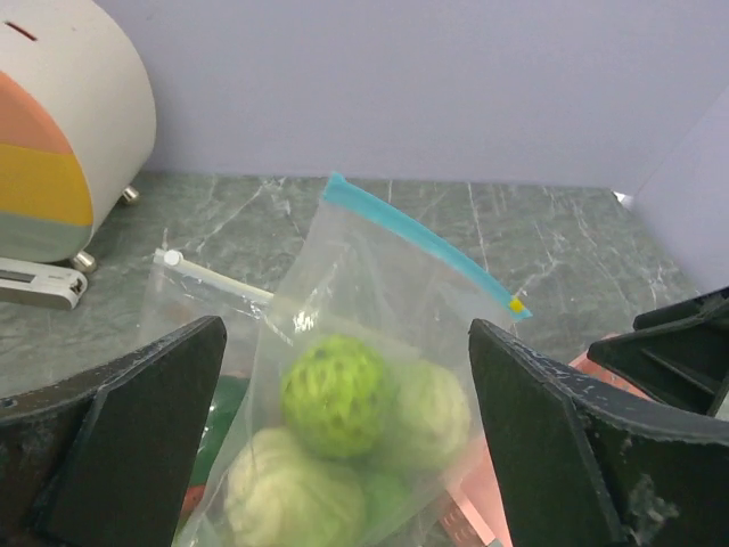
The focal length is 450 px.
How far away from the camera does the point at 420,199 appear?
28.80 inches

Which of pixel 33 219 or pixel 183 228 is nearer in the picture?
pixel 33 219

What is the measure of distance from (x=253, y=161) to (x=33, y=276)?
32.6 centimetres

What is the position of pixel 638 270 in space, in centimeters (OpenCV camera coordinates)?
(45.9, -1.0, 73.7)

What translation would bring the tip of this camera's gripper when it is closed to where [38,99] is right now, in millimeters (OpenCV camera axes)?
(-256, -157, 195)

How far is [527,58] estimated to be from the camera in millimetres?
633

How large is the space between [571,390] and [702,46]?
0.839 m

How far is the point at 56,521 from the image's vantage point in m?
0.071

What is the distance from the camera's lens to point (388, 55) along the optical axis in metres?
0.587

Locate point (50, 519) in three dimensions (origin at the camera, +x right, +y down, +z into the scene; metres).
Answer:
(-0.050, 0.038, 0.070)

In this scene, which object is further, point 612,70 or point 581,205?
point 581,205

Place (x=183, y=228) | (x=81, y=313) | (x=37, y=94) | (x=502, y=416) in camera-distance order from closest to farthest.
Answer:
(x=502, y=416) < (x=37, y=94) < (x=81, y=313) < (x=183, y=228)

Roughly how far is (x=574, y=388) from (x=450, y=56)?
612mm

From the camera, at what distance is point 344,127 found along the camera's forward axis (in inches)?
25.88

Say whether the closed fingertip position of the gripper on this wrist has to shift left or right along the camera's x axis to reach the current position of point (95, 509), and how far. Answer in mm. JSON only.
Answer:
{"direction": "left", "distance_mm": 50}

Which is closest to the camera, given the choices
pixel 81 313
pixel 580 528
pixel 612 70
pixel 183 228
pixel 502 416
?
pixel 580 528

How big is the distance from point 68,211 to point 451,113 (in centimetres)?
52.5

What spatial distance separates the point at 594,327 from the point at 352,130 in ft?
1.475

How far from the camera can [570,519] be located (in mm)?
75

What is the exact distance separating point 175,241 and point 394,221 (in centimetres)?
38.1

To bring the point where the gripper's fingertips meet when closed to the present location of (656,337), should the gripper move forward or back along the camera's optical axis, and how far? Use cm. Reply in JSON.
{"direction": "forward", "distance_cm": 12.9}

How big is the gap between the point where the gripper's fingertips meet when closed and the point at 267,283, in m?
0.418

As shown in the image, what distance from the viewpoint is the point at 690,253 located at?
0.799 m

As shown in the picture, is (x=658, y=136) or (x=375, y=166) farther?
(x=658, y=136)

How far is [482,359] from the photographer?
13.3 centimetres

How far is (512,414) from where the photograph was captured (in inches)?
4.13

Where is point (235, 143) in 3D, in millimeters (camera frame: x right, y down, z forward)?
(-184, -192, 638)
